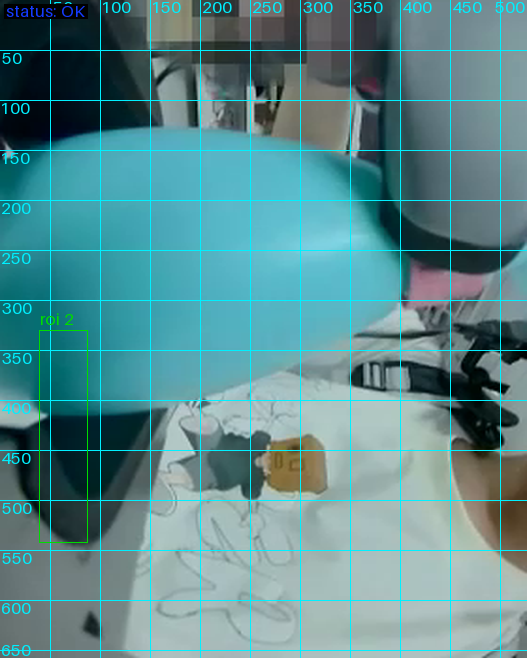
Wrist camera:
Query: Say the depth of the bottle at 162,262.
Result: about 6.5 cm
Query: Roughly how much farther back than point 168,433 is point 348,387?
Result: about 4.9 cm
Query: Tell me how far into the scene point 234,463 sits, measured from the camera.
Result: about 20.1 cm
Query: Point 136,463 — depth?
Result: about 7.9 cm
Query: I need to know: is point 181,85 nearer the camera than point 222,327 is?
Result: no
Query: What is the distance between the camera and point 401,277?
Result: about 7.5 cm
